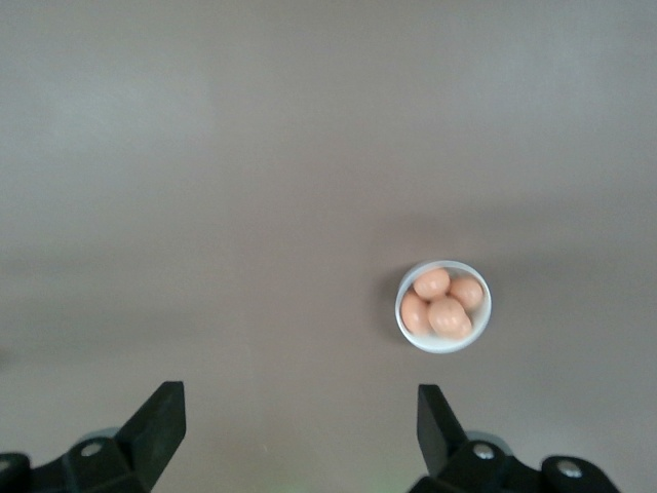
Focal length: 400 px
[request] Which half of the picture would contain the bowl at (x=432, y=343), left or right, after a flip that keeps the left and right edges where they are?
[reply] right
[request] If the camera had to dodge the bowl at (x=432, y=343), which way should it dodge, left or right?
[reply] left
